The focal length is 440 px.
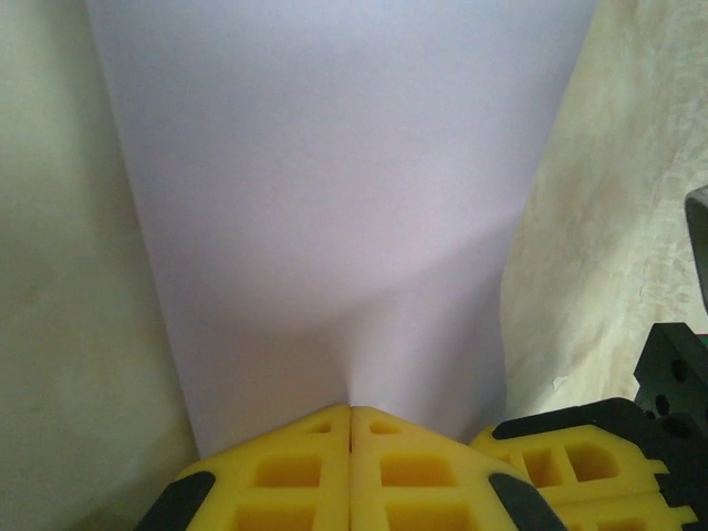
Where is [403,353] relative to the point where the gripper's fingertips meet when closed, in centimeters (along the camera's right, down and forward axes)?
(1.3, -1.4, 1.0)

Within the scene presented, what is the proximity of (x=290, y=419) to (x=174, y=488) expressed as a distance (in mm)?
27

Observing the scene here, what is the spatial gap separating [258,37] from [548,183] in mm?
115

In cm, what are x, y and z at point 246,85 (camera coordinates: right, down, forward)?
(-1.5, -2.7, 6.4)

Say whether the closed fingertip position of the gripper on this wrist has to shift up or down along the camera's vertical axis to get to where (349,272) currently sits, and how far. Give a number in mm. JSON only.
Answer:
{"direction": "up", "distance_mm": 34}

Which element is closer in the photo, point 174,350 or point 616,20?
point 174,350

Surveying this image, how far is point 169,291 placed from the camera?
2.53 inches

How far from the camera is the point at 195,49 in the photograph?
0.192 feet

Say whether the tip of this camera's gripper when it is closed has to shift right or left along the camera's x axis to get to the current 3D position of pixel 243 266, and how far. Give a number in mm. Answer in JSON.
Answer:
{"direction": "left", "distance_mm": 17}

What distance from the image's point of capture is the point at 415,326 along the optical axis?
10.5 cm

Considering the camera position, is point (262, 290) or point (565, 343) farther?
point (565, 343)

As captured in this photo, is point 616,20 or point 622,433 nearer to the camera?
point 622,433

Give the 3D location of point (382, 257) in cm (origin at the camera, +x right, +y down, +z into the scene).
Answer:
(0.8, -0.3, 9.2)

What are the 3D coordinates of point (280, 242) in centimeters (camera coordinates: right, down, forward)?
(-1.1, -0.4, 7.4)

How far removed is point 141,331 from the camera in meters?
0.063

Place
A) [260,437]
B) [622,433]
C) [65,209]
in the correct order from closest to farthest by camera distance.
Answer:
[65,209]
[260,437]
[622,433]

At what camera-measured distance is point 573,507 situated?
10.1cm

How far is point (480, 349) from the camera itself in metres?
0.132

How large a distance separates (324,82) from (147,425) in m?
0.062

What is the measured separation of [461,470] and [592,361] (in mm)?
182

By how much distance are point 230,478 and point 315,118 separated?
0.058 metres

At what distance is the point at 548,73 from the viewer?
0.131 meters

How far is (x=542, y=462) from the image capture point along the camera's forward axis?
11.7 cm

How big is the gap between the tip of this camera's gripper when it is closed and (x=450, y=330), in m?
0.040

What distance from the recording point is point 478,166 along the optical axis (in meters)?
0.113

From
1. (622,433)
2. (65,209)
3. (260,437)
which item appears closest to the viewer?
(65,209)
